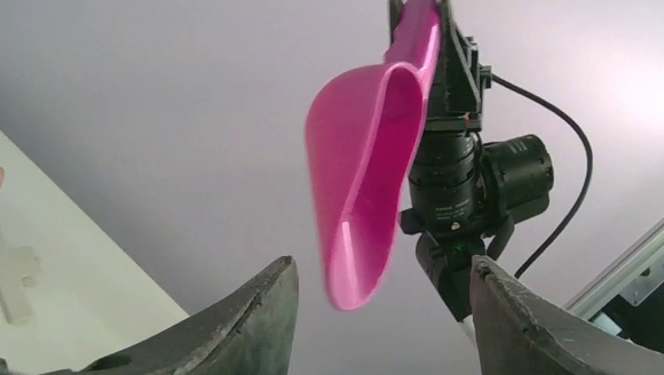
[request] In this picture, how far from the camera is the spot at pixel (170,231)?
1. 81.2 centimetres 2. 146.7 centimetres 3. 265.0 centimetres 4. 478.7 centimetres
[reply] 1
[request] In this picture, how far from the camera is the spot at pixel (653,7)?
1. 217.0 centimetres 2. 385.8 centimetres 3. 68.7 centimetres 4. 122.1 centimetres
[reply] 3
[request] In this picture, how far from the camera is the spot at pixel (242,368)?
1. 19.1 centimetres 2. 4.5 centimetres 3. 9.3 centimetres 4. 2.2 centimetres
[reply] 3
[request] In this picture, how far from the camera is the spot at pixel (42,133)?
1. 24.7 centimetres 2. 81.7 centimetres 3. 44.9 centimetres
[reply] 2
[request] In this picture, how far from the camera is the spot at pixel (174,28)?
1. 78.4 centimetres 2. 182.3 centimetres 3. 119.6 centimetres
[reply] 1
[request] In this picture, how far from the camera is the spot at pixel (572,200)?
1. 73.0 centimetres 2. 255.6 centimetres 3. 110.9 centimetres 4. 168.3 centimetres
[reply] 1
